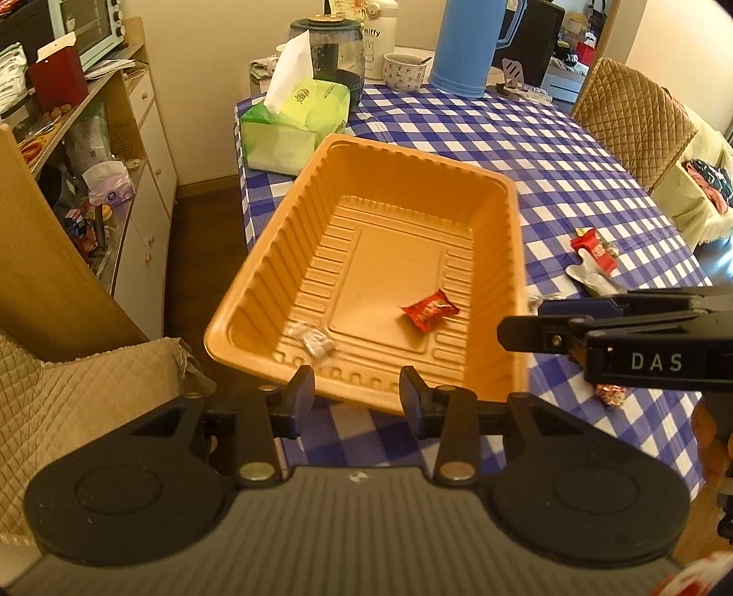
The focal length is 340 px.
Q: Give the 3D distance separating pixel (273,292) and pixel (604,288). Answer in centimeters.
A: Approximately 35.7cm.
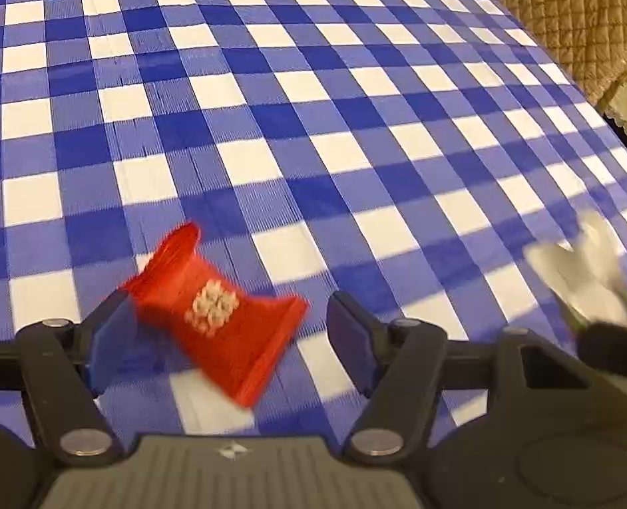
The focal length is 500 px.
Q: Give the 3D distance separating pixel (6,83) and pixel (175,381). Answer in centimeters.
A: Approximately 19.3cm.
